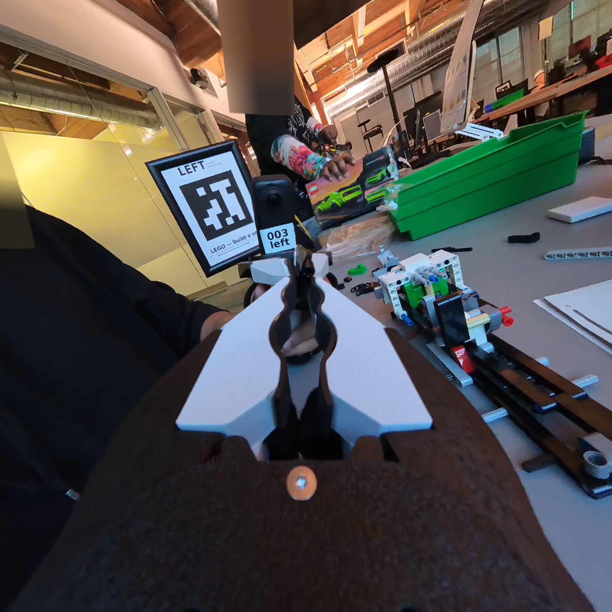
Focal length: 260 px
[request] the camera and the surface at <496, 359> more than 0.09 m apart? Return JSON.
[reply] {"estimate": true}
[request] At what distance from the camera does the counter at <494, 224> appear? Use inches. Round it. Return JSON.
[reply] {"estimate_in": 17}
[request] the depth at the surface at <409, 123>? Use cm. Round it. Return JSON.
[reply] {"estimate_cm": 303}
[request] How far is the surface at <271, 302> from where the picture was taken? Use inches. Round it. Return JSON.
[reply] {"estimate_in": 4}
